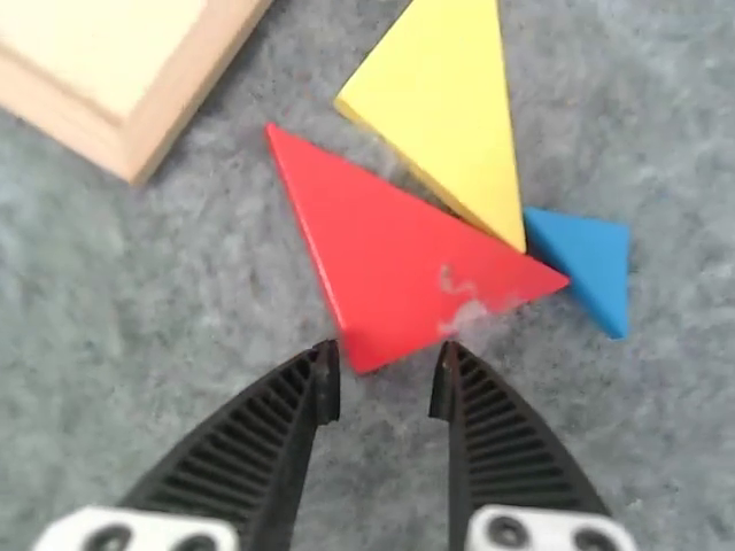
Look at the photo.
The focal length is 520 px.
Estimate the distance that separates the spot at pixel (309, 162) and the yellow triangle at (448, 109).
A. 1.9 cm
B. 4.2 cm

B. 4.2 cm

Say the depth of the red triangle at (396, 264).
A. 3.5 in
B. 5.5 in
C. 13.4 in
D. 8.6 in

B. 5.5 in

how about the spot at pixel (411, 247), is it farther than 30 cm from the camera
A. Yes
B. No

B. No

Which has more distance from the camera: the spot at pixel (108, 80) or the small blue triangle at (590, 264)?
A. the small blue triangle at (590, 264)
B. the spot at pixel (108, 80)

A. the small blue triangle at (590, 264)

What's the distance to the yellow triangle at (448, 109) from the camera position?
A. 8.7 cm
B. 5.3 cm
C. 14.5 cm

C. 14.5 cm

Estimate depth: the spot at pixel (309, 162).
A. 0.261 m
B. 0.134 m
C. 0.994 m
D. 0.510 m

B. 0.134 m

